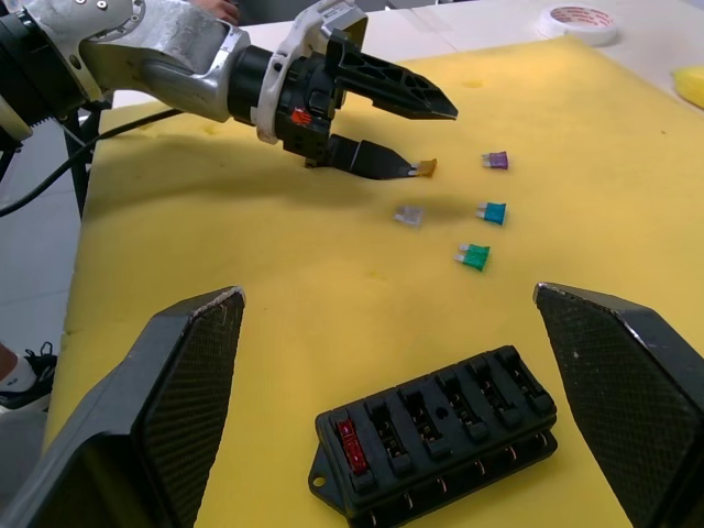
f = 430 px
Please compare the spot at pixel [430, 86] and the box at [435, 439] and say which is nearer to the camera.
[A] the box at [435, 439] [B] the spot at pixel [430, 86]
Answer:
[A]
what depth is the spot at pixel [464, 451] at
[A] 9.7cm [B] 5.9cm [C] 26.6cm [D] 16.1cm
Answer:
[D]
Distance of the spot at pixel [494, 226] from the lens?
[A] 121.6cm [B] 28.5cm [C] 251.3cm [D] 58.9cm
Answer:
[B]
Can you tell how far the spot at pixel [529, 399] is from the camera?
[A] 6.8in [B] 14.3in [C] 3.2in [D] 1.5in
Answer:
[A]
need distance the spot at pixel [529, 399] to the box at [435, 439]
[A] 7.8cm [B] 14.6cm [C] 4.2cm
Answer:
[C]
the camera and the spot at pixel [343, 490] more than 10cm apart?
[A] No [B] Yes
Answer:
[B]
